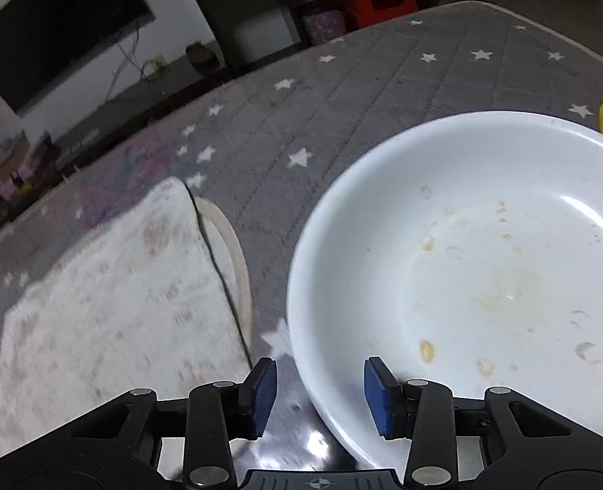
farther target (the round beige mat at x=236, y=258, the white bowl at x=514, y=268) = The round beige mat
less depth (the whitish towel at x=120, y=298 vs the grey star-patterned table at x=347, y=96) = The whitish towel
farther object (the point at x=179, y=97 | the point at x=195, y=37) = The point at x=195, y=37
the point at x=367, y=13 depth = 167.0 centimetres
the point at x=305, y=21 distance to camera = 167.2 centimetres
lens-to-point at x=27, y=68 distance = 158.2 centimetres
